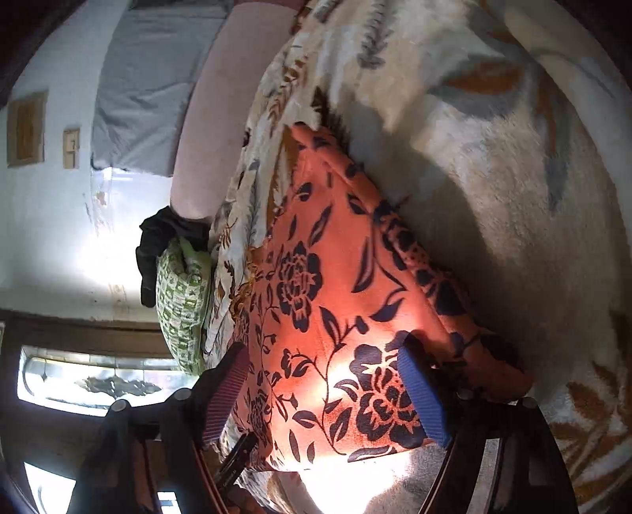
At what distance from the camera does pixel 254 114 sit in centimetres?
41.2

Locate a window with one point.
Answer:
(99,380)

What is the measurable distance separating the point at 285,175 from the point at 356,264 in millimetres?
224

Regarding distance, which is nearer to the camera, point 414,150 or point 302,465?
point 414,150

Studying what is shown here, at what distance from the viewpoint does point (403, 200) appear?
0.139 metres

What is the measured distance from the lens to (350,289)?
14.3 cm

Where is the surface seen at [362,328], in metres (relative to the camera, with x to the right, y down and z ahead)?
(0.024, 0.028, 0.135)

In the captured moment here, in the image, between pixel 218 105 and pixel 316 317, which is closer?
pixel 316 317

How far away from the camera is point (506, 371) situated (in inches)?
2.65

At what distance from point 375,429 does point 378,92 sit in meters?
0.244

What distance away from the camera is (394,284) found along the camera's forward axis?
0.374ft

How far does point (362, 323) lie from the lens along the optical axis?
0.135 m

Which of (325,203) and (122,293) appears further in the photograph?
(122,293)

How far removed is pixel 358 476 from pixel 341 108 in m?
0.334

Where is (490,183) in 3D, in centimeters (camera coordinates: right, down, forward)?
(8.0, -4.4, 8.7)

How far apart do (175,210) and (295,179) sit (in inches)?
22.66

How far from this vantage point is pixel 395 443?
10.8 centimetres

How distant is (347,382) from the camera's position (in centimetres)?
14.5
